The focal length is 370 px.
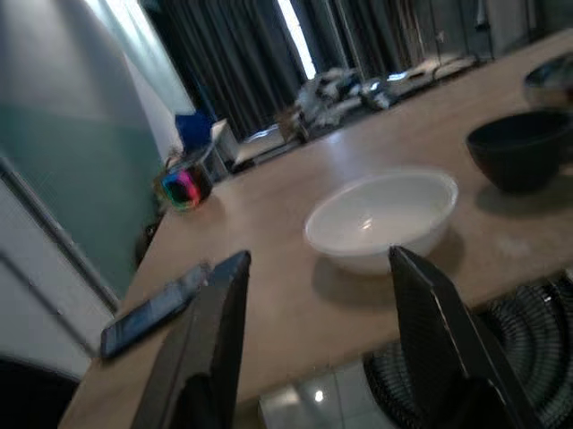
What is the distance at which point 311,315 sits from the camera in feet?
1.200

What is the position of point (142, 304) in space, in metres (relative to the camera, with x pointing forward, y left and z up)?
(0.501, 0.204, -0.123)

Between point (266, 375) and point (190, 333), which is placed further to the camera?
point (266, 375)

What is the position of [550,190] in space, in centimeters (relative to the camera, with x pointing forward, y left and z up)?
(38.6, -26.6, 2.4)

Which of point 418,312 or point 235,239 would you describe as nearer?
point 418,312

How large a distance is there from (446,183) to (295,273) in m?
0.192

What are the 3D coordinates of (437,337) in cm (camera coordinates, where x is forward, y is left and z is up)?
(7.6, -2.9, -2.5)

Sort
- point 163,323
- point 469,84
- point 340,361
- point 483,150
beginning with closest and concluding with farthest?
point 340,361 → point 483,150 → point 163,323 → point 469,84

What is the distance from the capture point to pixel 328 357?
1.023ft

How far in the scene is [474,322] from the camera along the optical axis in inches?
2.95

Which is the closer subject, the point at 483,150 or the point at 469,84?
the point at 483,150

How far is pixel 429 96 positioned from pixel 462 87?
75 millimetres

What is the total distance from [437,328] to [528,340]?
61.4 centimetres

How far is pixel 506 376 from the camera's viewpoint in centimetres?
6.7

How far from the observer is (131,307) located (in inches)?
21.29

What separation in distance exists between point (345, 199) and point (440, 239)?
0.136 meters

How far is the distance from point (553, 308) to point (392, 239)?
1.049 ft

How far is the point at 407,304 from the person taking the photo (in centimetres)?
9.3

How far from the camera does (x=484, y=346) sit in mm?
70

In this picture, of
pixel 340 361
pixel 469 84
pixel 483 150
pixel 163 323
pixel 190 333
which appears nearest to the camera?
pixel 190 333

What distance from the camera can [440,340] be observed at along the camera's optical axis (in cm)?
7.4

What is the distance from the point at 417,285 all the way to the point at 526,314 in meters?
0.580

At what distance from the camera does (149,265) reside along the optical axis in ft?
2.139
